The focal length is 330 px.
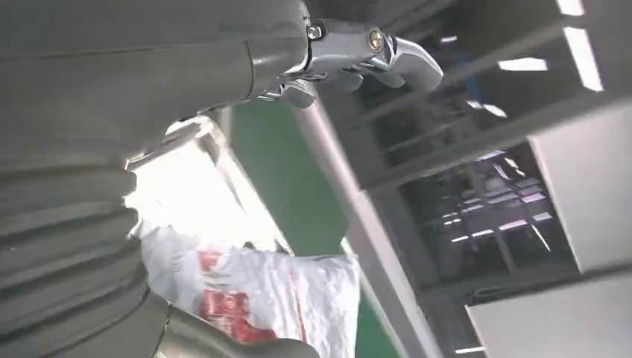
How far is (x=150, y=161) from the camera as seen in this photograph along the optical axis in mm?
287
